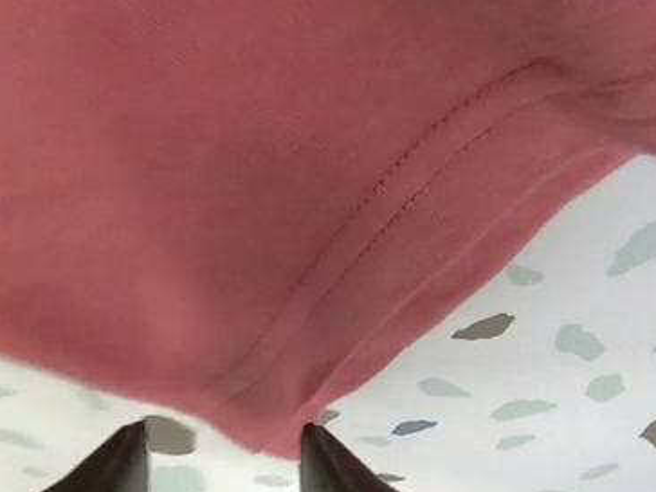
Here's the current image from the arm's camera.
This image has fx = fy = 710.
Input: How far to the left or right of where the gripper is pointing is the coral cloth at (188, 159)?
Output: left 0.5 cm
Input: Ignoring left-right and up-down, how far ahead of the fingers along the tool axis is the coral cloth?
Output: ~1.8 cm
